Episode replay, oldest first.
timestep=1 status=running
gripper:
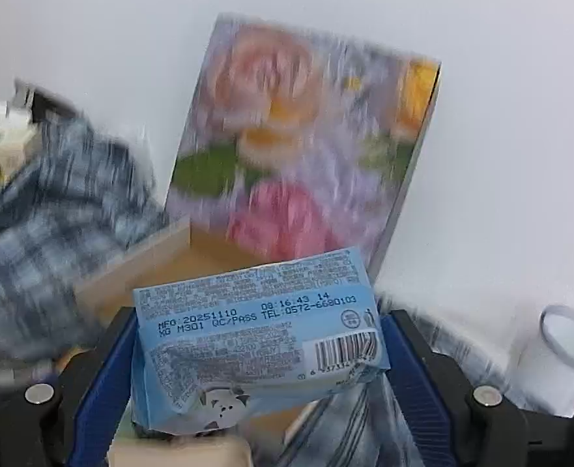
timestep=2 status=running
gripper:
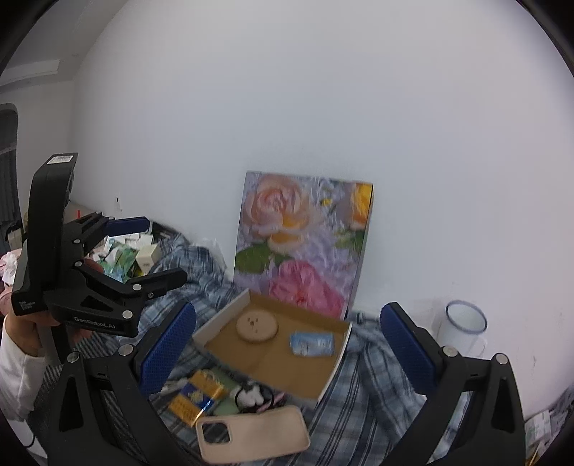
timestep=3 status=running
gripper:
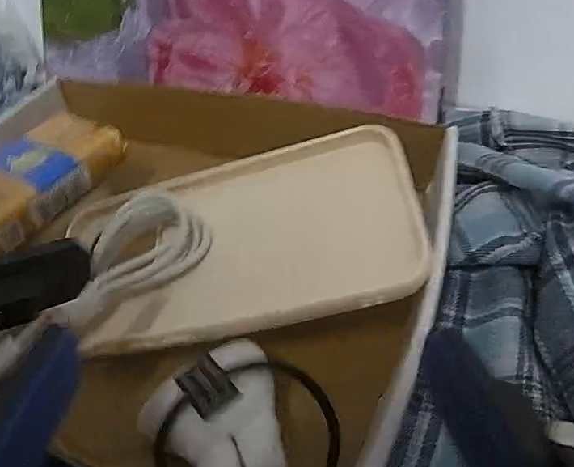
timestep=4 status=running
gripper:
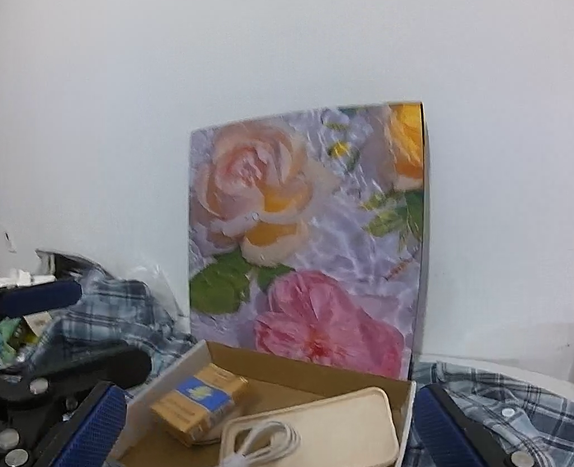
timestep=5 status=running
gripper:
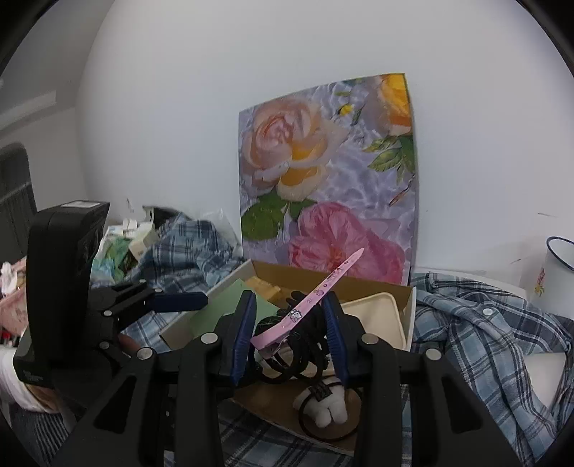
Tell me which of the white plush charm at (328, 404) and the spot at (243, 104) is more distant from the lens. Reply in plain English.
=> The spot at (243, 104), it's more distant.
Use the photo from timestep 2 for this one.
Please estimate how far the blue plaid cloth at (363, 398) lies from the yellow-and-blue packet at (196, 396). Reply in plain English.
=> Around 10.0 in, point to point.
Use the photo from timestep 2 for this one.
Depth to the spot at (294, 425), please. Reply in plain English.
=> 8.8 in.
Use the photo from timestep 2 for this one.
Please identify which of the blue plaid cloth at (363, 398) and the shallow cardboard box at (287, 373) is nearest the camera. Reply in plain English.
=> That's the blue plaid cloth.
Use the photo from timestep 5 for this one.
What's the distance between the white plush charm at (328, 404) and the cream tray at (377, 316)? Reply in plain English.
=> The distance is about 3.7 in.
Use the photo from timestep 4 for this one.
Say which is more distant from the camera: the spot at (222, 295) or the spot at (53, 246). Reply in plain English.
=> The spot at (53, 246), I'd say.
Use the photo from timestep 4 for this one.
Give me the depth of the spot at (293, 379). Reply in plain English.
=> Approximately 13.2 in.
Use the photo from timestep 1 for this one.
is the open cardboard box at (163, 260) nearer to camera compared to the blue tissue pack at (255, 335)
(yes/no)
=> no
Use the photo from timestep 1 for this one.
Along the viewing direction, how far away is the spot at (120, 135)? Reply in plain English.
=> Roughly 24.1 in from the viewpoint.
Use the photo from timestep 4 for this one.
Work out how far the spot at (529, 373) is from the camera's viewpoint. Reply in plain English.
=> It's roughly 12.6 in from the lens.
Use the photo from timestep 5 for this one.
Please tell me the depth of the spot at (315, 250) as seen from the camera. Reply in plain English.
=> Somewhere near 12.8 in.
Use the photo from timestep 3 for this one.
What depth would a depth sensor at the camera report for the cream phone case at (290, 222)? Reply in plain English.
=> Somewhere near 7.1 in.
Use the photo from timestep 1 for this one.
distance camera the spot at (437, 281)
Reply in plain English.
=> The camera is 19.8 in from the spot at (437, 281).
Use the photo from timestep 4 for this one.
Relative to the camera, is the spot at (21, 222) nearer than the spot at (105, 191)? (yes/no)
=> no
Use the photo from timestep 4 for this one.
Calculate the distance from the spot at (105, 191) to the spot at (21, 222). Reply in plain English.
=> They're about 18.0 in apart.
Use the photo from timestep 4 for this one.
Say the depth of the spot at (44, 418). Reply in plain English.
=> About 2.9 in from the camera.
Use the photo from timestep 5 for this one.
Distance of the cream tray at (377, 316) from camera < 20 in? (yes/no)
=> yes
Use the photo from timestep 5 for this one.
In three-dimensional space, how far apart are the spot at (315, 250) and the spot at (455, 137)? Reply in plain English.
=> 10.7 in
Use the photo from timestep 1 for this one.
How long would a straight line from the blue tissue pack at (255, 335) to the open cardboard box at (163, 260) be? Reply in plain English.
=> 15.2 in or so.
